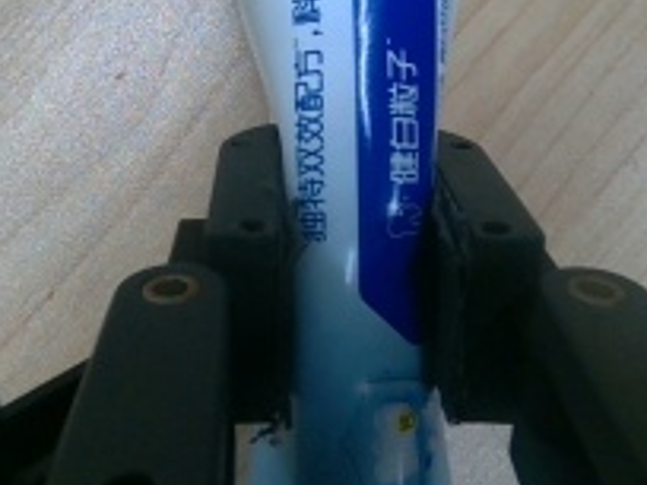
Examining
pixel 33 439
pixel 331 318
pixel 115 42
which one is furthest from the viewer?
pixel 115 42

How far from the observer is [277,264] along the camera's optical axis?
8.1 cm

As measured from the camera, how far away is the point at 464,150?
0.10 metres

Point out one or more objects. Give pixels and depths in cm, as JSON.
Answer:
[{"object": "toothpaste tube", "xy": [366, 103], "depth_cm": 8.5}]

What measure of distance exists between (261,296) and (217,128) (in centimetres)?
4.6

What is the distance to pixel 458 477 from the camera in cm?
13.1

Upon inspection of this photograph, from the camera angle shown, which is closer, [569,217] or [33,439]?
[33,439]

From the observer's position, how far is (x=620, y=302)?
0.08 metres

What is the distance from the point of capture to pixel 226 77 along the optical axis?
0.383 feet

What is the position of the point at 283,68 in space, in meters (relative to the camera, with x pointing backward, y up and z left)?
(-0.087, 0.022, 0.005)

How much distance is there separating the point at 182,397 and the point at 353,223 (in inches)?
1.39

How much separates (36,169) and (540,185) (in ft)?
0.29

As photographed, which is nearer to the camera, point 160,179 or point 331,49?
point 331,49

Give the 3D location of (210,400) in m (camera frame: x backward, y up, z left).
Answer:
(-0.061, -0.014, 0.010)

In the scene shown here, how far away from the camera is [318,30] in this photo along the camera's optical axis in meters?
0.08

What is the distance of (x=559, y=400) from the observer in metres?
0.07

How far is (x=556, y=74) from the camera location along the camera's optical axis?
123 millimetres

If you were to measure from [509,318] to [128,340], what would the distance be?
0.143ft
